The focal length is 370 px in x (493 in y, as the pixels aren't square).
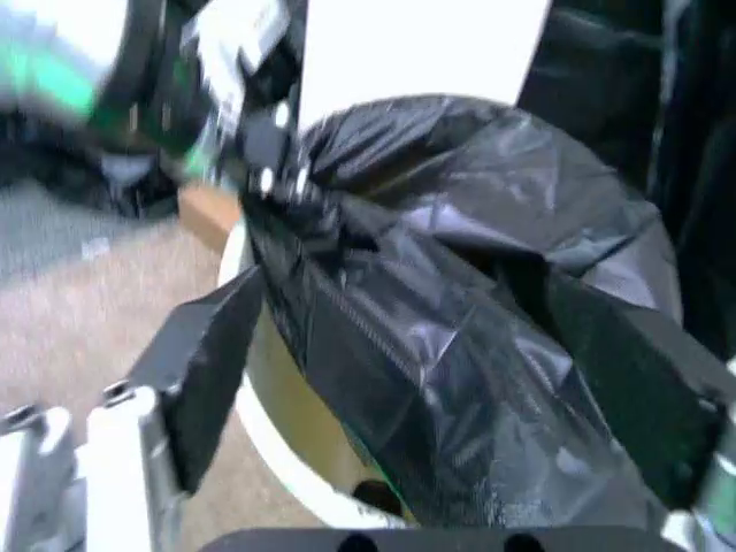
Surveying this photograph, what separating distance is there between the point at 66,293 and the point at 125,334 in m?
0.116

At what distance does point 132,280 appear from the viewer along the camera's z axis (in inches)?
24.95

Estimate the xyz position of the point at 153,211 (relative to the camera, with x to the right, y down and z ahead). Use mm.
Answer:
(-395, -92, 709)

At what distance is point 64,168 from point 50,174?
2.6 cm

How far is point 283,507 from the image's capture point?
19.01 inches

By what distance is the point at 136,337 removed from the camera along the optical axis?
1.886 feet

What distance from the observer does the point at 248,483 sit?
19.38 inches

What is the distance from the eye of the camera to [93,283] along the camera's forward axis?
2.007ft

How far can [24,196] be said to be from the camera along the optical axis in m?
0.667

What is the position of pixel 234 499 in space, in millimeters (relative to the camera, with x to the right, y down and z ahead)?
(-163, 215, 475)

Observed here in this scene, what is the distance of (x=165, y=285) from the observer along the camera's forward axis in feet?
2.112

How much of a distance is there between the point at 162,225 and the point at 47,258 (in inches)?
7.06

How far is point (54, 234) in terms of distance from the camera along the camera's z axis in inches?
25.65

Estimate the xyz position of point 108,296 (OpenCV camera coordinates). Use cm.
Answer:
(-41.1, 2.5, 60.5)

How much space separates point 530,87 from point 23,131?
2.590 ft

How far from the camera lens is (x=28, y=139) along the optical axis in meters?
0.634
